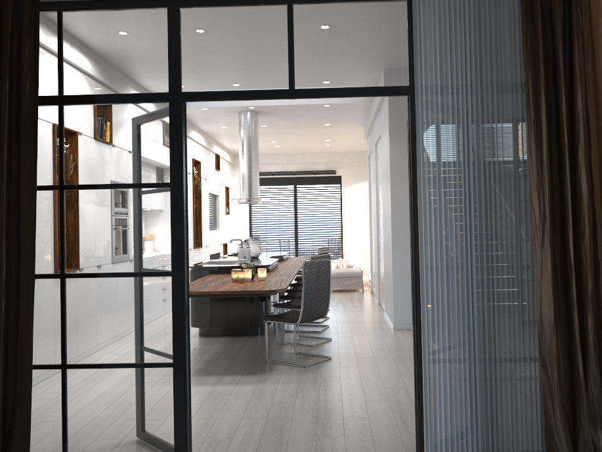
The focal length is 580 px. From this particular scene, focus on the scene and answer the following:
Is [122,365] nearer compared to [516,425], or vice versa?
[516,425]

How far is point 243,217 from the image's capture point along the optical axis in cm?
1598

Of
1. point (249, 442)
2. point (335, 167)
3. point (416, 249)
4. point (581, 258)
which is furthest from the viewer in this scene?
point (335, 167)

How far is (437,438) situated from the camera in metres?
3.03

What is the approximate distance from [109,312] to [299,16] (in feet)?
6.67

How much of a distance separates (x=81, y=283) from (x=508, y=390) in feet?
8.01

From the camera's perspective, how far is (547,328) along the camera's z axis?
2.85m

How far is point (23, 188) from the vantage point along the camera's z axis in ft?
9.98

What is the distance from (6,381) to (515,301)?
8.76 feet

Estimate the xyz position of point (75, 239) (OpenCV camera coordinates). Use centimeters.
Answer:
(-131, 8, 342)

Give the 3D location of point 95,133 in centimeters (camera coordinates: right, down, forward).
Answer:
(-120, -54, 341)

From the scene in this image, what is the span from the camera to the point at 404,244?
24.5 ft

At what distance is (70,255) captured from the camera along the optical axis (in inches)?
135

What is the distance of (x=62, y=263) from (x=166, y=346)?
774 millimetres

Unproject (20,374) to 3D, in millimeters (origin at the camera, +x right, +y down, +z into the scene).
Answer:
(-1416, 747, 2992)

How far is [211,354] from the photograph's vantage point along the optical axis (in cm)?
630

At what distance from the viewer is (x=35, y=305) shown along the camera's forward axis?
3.43 metres

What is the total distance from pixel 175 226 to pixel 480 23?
2018 mm

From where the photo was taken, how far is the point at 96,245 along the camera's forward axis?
11.2ft

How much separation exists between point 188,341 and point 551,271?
200cm

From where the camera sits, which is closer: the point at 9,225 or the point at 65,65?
the point at 9,225

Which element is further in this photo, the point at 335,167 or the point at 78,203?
the point at 335,167

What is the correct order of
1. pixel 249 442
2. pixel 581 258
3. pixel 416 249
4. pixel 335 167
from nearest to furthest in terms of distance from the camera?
pixel 581 258
pixel 416 249
pixel 249 442
pixel 335 167
